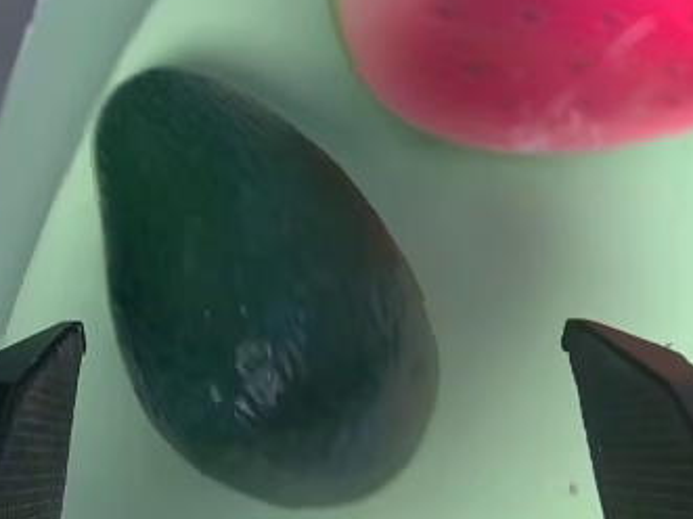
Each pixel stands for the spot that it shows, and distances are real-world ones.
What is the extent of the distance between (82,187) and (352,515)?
9.6cm

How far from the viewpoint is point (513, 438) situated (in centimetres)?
19.8

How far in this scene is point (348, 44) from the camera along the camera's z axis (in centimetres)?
17.5

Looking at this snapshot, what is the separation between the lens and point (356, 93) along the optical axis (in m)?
0.206

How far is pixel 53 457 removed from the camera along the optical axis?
108mm

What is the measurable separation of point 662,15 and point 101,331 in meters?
0.132

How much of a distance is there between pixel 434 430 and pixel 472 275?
0.038m

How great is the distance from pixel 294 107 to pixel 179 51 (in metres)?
0.030

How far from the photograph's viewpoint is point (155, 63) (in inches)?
7.56

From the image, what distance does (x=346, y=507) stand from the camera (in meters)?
0.184

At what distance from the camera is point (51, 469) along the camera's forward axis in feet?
0.351

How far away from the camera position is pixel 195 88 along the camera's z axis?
0.167 metres

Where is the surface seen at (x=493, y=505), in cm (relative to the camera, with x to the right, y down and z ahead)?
(3.4, 5.7, 19.4)

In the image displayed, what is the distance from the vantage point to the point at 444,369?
7.74 inches

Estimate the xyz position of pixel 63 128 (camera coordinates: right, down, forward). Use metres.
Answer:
(-0.064, -0.030, 0.183)

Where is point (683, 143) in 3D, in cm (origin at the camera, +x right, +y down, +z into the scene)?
(8.5, -2.9, 22.0)

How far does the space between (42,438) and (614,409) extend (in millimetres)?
77

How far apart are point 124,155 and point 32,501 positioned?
81mm
